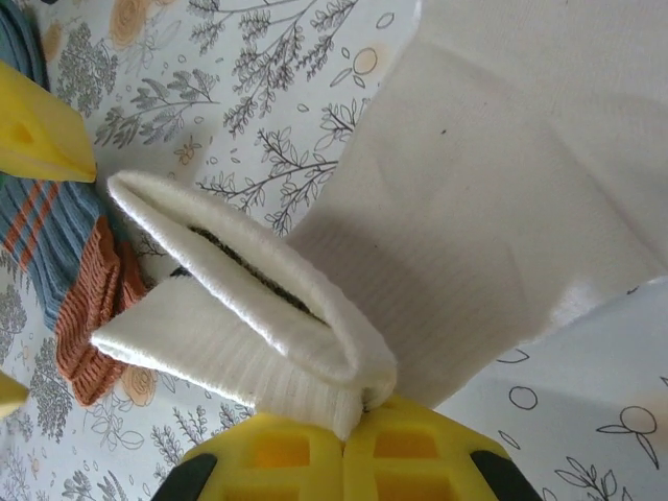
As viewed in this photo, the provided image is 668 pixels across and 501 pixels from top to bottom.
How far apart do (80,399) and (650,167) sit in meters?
0.24

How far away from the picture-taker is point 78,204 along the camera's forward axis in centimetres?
22.0

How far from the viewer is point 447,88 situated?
0.12 meters

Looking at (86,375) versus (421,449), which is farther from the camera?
(86,375)

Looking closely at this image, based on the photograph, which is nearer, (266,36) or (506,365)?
(506,365)

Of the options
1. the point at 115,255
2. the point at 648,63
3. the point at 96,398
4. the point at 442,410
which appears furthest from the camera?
the point at 96,398

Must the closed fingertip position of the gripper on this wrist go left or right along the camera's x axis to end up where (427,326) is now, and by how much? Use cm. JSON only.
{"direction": "right", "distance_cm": 2.3}

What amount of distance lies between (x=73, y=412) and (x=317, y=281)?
22.8 centimetres

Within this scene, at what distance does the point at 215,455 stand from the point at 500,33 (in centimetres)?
12.1

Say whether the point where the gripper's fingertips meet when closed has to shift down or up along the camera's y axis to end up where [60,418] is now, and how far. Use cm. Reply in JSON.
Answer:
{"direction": "down", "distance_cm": 6.4}

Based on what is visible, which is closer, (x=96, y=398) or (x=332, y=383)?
(x=332, y=383)

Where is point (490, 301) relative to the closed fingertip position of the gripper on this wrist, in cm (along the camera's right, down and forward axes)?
(3.8, -2.3, 1.0)

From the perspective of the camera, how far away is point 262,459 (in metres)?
0.07

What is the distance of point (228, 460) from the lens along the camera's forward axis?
2.42 inches

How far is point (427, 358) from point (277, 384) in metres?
0.05

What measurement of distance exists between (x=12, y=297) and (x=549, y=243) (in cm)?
35.3

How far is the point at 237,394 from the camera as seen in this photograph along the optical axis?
73 mm

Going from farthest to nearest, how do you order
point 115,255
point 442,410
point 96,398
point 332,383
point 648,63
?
point 96,398
point 115,255
point 442,410
point 648,63
point 332,383

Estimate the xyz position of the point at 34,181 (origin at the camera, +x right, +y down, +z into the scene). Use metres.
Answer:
(-0.192, -0.044, 0.256)

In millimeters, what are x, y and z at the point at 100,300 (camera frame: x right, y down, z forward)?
(-110, 23, 188)

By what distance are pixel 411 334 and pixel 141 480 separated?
0.16 m

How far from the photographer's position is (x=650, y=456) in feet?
0.28

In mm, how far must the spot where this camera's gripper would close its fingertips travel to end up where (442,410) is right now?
34

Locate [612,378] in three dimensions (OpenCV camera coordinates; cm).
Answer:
(6.2, 2.9, 9.1)

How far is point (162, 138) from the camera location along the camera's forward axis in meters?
0.20

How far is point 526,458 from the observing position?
9.9cm

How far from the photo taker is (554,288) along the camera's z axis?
0.10 m
